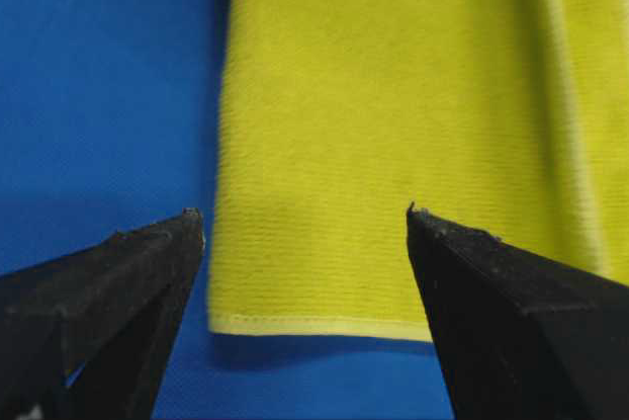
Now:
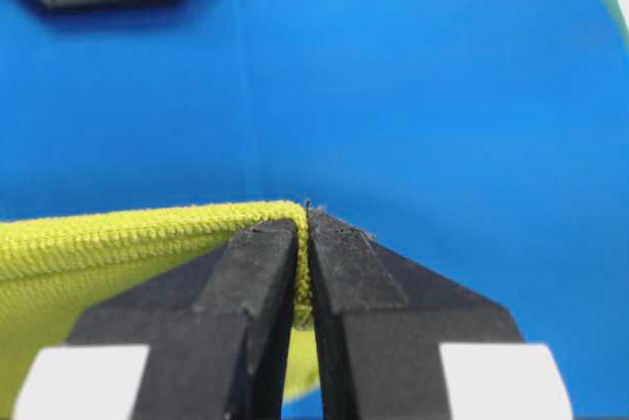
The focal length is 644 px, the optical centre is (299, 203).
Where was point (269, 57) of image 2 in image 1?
out of view
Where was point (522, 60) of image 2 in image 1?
out of view
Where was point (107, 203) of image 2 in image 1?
out of view
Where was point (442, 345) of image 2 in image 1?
on the gripper
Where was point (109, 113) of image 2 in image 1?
out of view
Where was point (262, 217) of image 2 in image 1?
moved
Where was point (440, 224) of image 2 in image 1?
out of view
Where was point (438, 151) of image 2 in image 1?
out of view
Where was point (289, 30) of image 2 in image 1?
out of view
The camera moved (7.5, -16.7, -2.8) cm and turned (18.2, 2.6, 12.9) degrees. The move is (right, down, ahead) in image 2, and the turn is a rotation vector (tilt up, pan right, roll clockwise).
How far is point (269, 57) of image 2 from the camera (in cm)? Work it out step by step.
Match in image 1: out of view, so can't triangulate
Depth by eye ≈ 41.8 cm
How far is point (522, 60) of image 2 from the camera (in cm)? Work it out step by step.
Match in image 1: out of view, so can't triangulate
Depth by eye ≈ 42.1 cm
